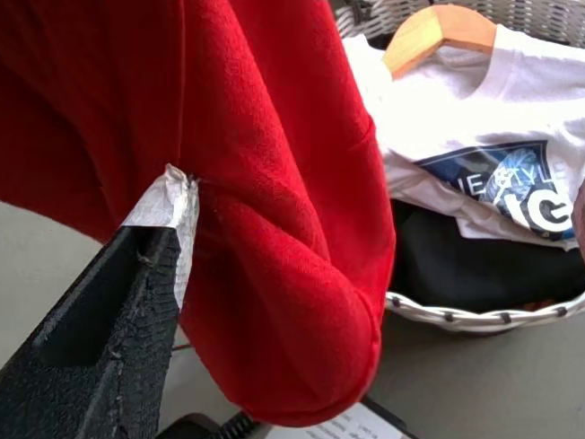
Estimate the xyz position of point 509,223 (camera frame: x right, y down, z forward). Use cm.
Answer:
(18.6, 0.4, 48.7)

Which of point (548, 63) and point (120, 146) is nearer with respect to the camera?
point (120, 146)

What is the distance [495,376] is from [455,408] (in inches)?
2.73

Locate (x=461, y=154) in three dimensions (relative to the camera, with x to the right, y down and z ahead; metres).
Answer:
(0.147, -0.056, 0.493)

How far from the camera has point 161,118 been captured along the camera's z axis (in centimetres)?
11.4

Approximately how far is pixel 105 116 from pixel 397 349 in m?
0.721

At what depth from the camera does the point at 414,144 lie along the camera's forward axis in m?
0.507

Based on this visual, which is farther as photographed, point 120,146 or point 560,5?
point 560,5

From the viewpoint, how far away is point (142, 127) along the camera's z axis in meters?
0.115

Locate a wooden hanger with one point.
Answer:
[434, 33]

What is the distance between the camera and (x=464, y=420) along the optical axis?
0.745 metres

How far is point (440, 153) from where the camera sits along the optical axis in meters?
0.497

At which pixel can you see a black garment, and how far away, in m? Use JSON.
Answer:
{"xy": [473, 267], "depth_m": 0.495}

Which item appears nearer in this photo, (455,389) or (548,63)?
(548,63)

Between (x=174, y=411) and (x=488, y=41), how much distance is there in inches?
18.06

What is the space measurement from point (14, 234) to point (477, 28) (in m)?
0.747

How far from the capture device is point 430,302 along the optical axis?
0.493 metres

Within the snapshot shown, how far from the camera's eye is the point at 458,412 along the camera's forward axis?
75.0cm

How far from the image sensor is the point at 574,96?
50.7 cm
